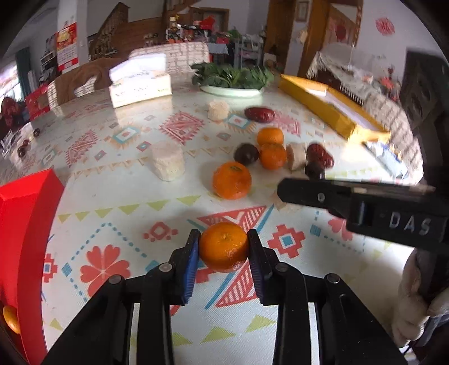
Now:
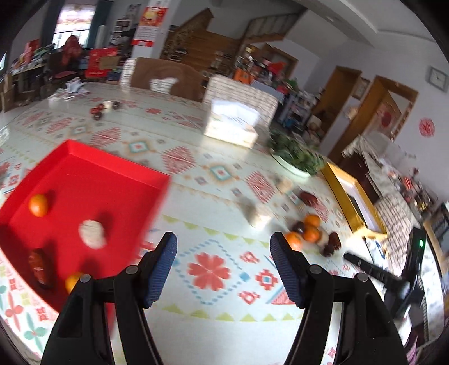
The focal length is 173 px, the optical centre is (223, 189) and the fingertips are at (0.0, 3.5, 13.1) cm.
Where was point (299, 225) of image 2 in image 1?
[246, 149]
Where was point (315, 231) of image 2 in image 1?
[277, 149]
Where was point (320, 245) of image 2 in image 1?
[294, 167]
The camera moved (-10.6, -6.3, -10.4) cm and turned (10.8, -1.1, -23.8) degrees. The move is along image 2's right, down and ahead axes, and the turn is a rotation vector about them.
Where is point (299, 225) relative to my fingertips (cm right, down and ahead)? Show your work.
Match in image 1: (246, 149)
Lens distortion: too large to triangulate
Estimated depth ≈ 29.3 cm
Right of the camera ≈ 14.0 cm
Down from the camera ≈ 6.7 cm
Offset = (right, down, depth) − fingertips = (14.0, 6.7, 29.3) − (0.0, 3.5, 13.1) = (14.0, 3.2, 16.2) cm
Between the fingers? no
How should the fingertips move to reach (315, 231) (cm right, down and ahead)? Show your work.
Match in image 1: (277, 149)
Lens distortion: too large to triangulate
Estimated depth ≈ 28.7 cm
Right of the camera ≈ 17.3 cm
Down from the camera ≈ 7.9 cm
Offset = (right, down, depth) − fingertips = (17.3, 7.9, 28.7) − (0.0, 3.5, 13.1) = (17.3, 4.4, 15.6) cm
Between the fingers? no
